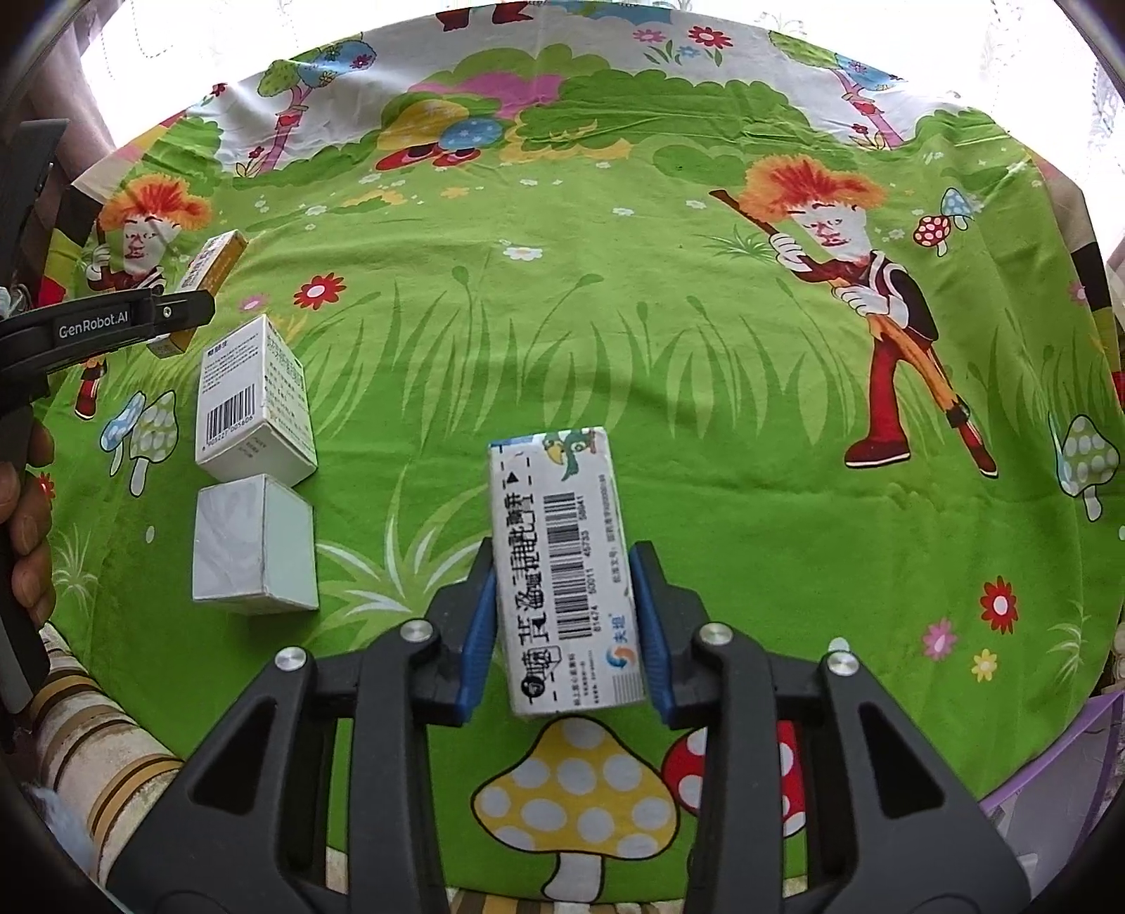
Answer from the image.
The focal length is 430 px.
depth to the barcoded white carton at (254, 402) (centimetres)	12.8
object width the white medicine box at (564, 563) (centimetres)	3.2
more distant: the plain white carton at (254, 541) or the bright green cartoon-print tablecloth at (704, 393)	bright green cartoon-print tablecloth
